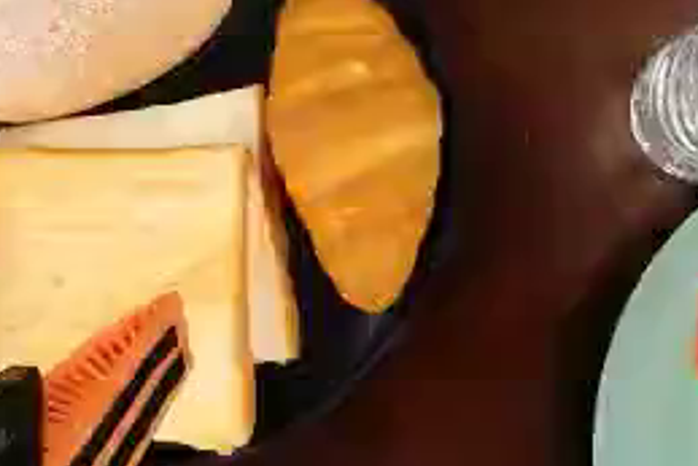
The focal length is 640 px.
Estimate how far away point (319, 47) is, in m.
0.244
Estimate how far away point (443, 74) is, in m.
0.274
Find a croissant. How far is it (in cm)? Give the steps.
Location: (351, 109)
Opposite edges: (270, 138), (437, 138)
Apparent size = 437 - 270 = 167 px
True size ≈ 6.3 cm
Depth = focal length · true size / apparent size = 640 · 6.3 / 167 = 24.1 cm
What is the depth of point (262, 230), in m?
0.248
